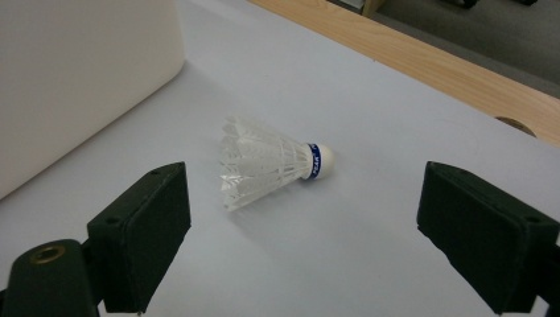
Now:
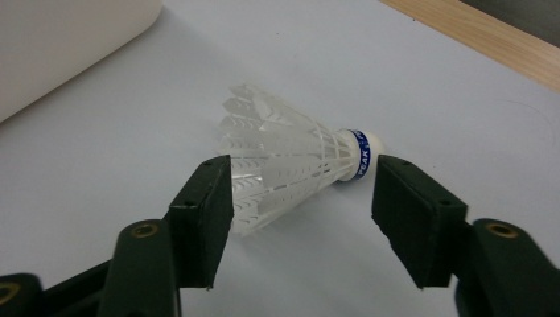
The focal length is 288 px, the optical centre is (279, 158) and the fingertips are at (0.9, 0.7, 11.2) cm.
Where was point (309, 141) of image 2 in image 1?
[272, 151]
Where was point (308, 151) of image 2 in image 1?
[271, 157]
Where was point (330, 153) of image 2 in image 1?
[289, 159]
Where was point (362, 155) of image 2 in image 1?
[314, 159]
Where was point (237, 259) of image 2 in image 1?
[229, 233]
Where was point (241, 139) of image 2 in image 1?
[235, 151]
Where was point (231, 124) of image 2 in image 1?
[228, 142]
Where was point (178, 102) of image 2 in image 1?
[193, 128]
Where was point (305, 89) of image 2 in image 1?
[284, 115]
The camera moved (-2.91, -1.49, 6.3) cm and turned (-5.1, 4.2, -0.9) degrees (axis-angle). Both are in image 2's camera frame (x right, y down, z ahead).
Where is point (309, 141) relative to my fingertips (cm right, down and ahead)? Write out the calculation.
In image 1: (272, 151)
Lens distortion: small
With the camera's turn undone = (272, 151) rotated by (5.1, -4.2, 0.9) degrees = (251, 125)
Parallax in x = 251 - 309 = -58 px
Pixels from centre = 251 - 279 = -28 px
Depth = (focal length × move right - pixels from centre × move ahead) / parallax = (288 × (-2.91) - (-28) × 6.3) / (-58) = (-838.08 - (-176.4)) / (-58) = -661.68 / (-58) = 11.4 cm
Right of the camera = (x - centre x) × depth / focal length = (309 - 279) × 11.4 / 288 = 1.2 cm
Down from the camera = (y - centre y) × depth / focal length = (141 - 158) × 11.4 / 288 = -0.7 cm
Offset = (right, down, depth) - fingertips = (1.2, -0.7, 11.4) - (0.9, 0.7, 11.2) = (0.3, -1.4, 0.2) cm
Between the fingers? maybe
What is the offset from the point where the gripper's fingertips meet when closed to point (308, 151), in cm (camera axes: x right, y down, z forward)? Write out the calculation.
In image 1: (271, 157)
Lens distortion: small
With the camera's turn undone = (271, 157) rotated by (5.1, -4.2, 0.9) degrees = (250, 131)
Parallax in x = 250 - 308 = -58 px
Pixels from centre = 250 - 279 = -29 px
Depth = (focal length × move right - pixels from centre × move ahead) / parallax = (288 × (-2.91) - (-29) × 6.3) / (-58) = (-838.08 - (-182.7)) / (-58) = -655.38 / (-58) = 11.3 cm
Right of the camera = (x - centre x) × depth / focal length = (308 - 279) × 11.3 / 288 = 1.1 cm
Down from the camera = (y - centre y) × depth / focal length = (151 - 158) × 11.3 / 288 = -0.3 cm
Offset = (right, down, depth) - fingertips = (1.1, -0.3, 11.3) - (0.9, 0.7, 11.2) = (0.2, -1.0, 0.1) cm
Between the fingers? yes
